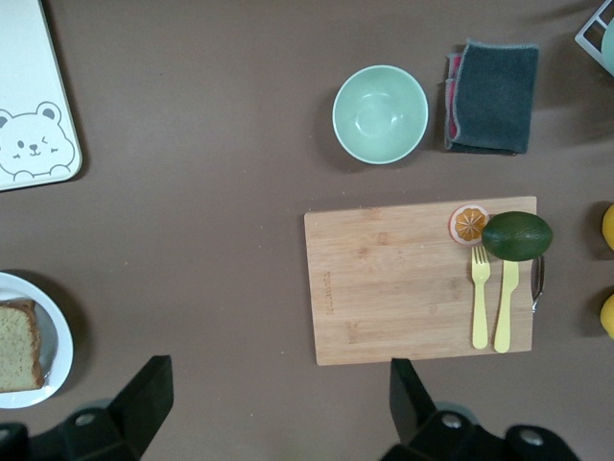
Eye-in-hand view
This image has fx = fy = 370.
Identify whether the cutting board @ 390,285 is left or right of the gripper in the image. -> Hmm, right.
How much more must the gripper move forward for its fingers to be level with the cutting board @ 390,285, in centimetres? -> About 38.0cm along the axis.
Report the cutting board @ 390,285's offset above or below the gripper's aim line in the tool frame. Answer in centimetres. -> The gripper should go 6.4cm down.
